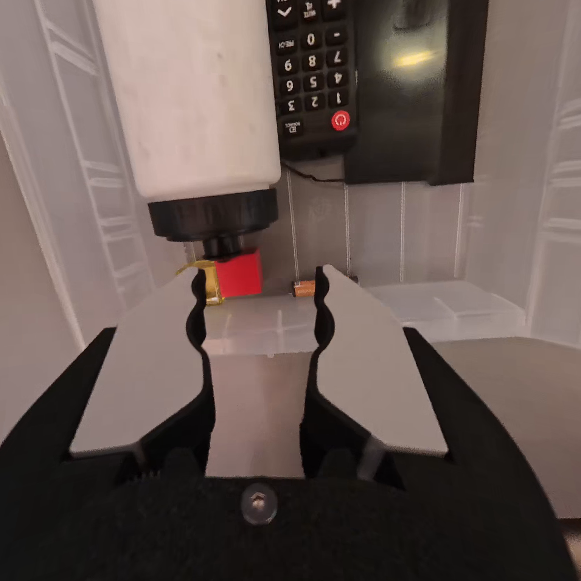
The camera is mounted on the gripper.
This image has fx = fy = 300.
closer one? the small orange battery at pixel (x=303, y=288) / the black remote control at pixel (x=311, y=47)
the black remote control

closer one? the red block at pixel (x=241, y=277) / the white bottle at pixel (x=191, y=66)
the white bottle

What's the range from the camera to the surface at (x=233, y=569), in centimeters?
4.1 cm

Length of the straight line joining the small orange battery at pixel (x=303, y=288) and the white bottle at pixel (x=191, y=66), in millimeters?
130 mm

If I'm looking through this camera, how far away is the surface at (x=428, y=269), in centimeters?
21.1 cm

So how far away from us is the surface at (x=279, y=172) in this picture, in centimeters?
13.8 cm

